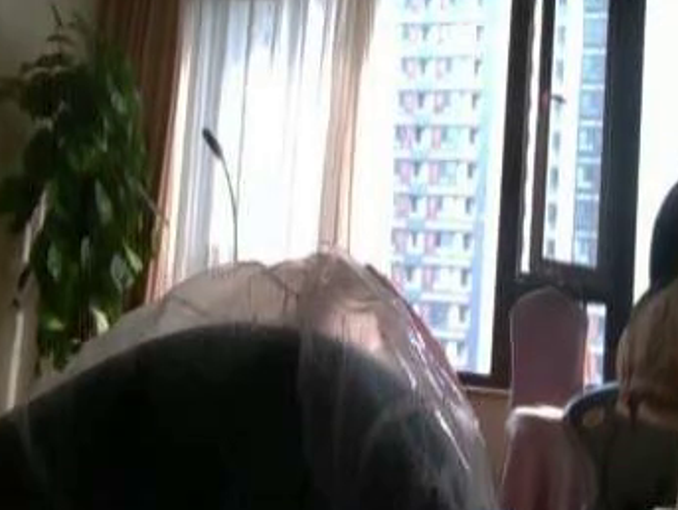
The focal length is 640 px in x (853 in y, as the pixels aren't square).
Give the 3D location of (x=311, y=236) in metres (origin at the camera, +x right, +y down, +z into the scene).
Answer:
(-0.137, -0.070, 3.447)

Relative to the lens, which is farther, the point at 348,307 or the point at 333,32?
the point at 333,32

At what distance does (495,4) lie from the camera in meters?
3.711

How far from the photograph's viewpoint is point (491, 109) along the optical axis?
3.641 m

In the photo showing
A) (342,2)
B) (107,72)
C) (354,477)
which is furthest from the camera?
(342,2)

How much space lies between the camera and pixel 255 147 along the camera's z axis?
12.497 ft

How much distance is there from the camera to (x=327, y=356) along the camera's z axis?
0.230m

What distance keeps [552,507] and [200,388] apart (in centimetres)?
263.6

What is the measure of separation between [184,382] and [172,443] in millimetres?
16

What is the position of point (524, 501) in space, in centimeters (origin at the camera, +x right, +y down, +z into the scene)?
(78.3, 77.8, 259.4)

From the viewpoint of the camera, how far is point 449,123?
3.687 metres

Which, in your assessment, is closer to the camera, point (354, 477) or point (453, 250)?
point (354, 477)

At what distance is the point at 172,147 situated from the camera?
3904mm

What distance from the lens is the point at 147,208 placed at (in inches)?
136.46

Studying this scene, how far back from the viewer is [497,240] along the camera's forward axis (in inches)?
139.30

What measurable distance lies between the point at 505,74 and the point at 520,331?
45.69 inches

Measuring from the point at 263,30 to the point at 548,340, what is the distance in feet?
6.937

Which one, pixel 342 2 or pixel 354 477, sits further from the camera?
pixel 342 2

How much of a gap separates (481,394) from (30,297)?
2303mm

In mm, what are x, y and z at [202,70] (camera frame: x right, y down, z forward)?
(-785, -805, 3969)

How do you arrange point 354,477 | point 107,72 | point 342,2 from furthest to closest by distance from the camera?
1. point 342,2
2. point 107,72
3. point 354,477

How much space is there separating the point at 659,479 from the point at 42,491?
2.444 metres

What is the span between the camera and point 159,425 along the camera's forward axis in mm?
231
